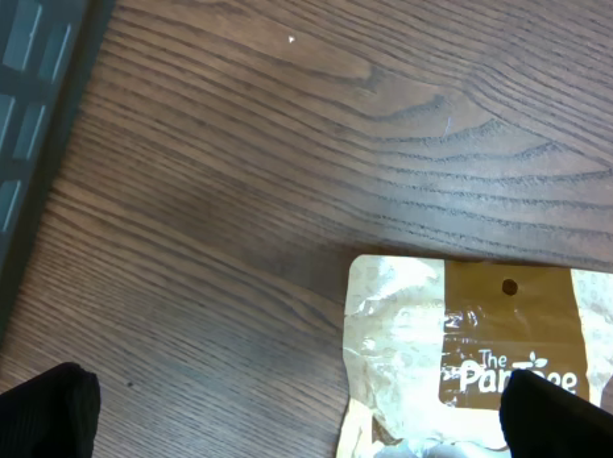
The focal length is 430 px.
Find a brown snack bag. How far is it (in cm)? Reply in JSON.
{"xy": [455, 323], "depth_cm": 19.0}
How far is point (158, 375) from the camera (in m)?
0.250
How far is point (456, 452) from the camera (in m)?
0.219
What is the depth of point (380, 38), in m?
0.219
